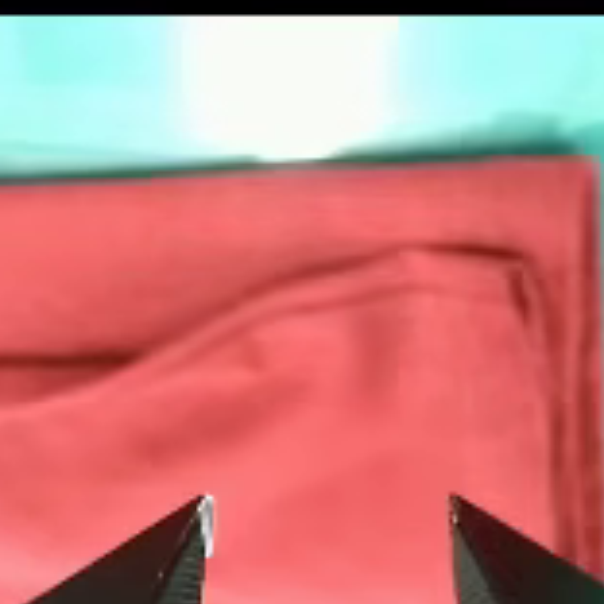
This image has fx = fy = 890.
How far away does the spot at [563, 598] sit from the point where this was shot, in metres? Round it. 0.12 metres
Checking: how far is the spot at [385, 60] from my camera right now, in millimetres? 208 millimetres
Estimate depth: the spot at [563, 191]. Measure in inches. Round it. 8 inches
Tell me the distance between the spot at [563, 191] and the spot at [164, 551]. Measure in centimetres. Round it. 12 centimetres
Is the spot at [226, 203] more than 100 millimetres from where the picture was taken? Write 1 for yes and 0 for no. 1
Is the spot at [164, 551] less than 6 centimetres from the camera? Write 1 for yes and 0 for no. 0
